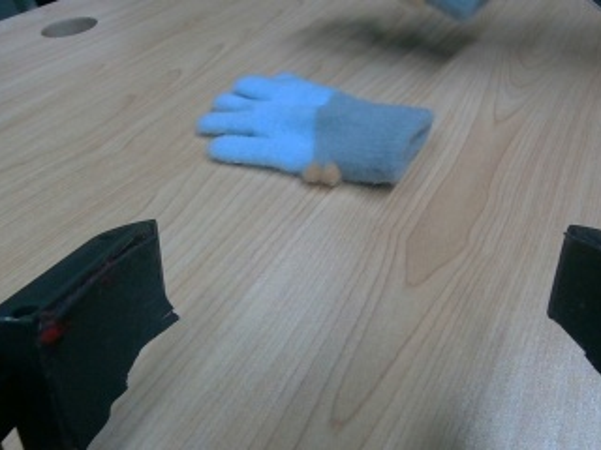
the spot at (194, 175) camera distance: 21.5cm.
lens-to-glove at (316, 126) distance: 21.4cm.
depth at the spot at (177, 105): 26.9cm.
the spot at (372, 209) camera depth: 18.6cm.
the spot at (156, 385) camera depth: 13.7cm.
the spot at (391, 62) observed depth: 28.9cm.
